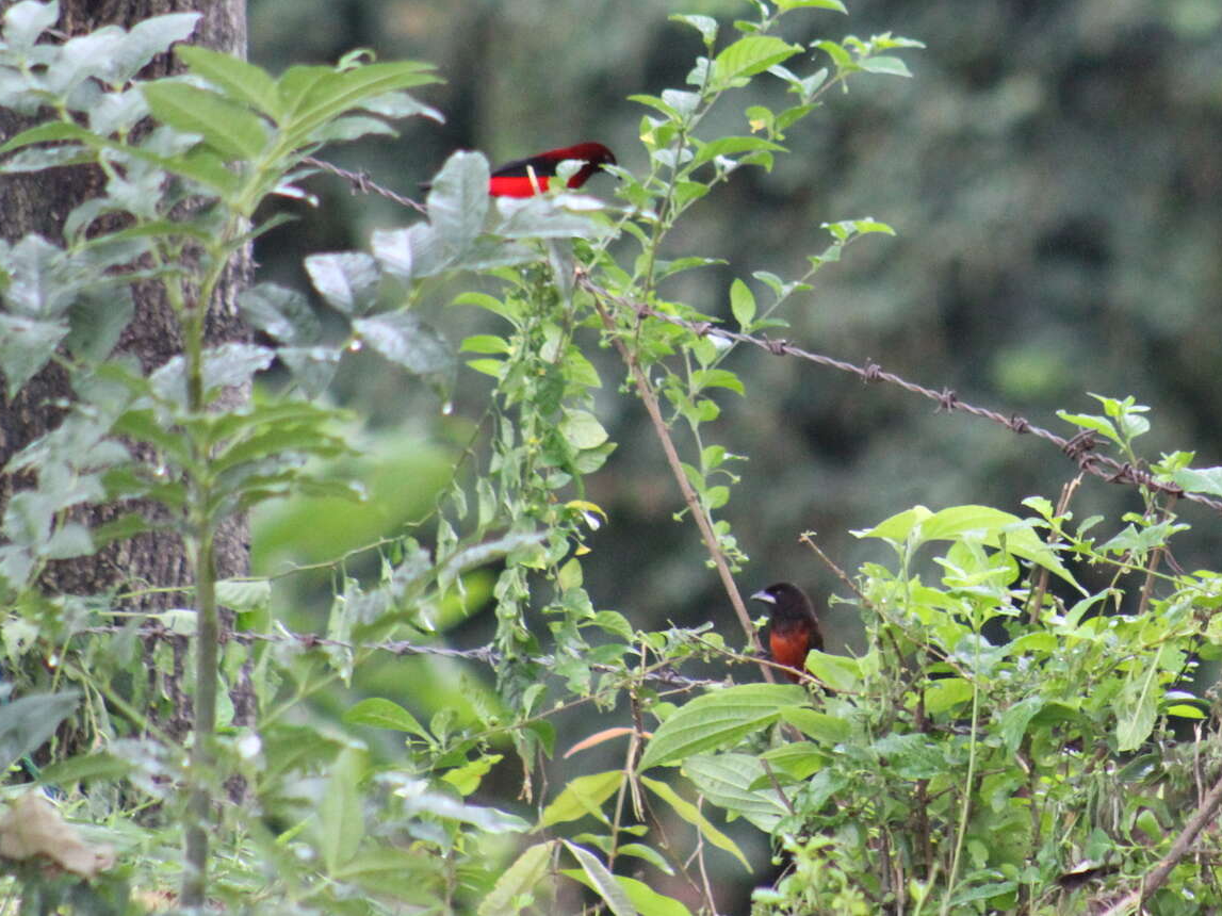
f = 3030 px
Tell me the distance from the camera to the green leaf located at (718,720). [m]
2.69 metres

When you look at this photo, can you tell me which of the two, the surface at (456,246) or the surface at (587,278), is positioned farther away from the camera that took it?
the surface at (587,278)

Based on this photo, what's the distance between the surface at (888,669) and the green leaf located at (718,720)? [m]
0.16 metres

